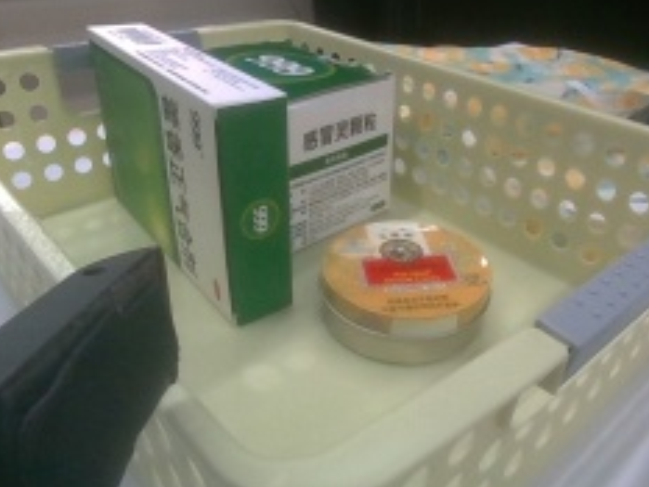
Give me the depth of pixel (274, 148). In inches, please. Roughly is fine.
9 inches.
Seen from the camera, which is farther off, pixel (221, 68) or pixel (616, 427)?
Pixel (221, 68).
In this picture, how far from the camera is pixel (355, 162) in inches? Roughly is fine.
12 inches.
